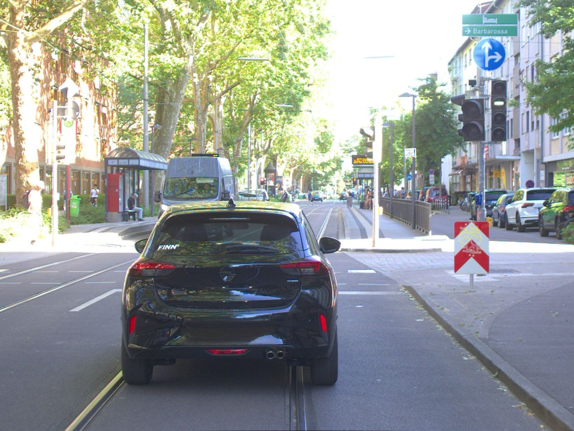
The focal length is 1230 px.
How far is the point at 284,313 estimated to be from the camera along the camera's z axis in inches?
356

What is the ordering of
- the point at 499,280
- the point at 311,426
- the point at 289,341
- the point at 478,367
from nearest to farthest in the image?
the point at 311,426
the point at 289,341
the point at 478,367
the point at 499,280

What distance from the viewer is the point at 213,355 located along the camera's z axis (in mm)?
8977

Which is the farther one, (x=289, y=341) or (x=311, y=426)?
(x=289, y=341)

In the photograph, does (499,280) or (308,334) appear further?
(499,280)

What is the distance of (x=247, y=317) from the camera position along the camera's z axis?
29.5 ft

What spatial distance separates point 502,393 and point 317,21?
63.8 metres

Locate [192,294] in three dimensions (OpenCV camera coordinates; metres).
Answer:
(-0.69, 0.57, 9.01)

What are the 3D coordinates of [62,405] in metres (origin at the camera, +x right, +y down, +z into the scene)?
(-1.62, 1.36, 8.85)

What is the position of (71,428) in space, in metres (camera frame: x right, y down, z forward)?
(-1.42, 1.40, 8.13)

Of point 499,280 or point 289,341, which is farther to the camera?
point 499,280

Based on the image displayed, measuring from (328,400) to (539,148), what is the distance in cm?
6842

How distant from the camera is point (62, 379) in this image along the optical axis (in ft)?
32.7

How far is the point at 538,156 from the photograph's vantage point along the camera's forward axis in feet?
260

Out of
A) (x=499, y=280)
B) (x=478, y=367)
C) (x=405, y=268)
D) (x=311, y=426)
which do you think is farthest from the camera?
(x=405, y=268)

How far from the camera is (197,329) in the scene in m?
8.98

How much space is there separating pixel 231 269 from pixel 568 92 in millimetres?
29031

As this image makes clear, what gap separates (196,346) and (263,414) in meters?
0.71

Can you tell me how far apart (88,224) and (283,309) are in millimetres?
36161

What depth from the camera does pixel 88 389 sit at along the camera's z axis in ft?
31.2

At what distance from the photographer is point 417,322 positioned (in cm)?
1461

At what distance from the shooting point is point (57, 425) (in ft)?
27.1

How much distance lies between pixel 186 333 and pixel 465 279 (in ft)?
42.1
